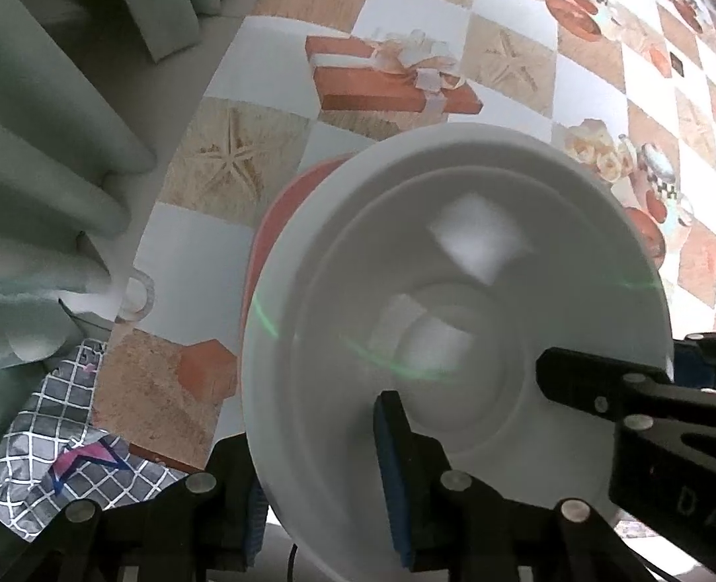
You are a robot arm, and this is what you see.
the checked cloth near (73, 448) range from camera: 44.3 cm
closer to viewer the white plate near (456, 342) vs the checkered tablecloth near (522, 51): The white plate
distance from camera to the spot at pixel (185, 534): 5.7 cm
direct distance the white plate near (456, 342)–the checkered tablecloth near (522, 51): 20.3 cm
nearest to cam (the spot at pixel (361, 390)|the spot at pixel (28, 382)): The spot at pixel (361, 390)
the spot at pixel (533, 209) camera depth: 11.4 cm
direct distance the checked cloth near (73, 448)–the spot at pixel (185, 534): 56.7 cm
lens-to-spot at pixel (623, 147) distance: 22.0 cm
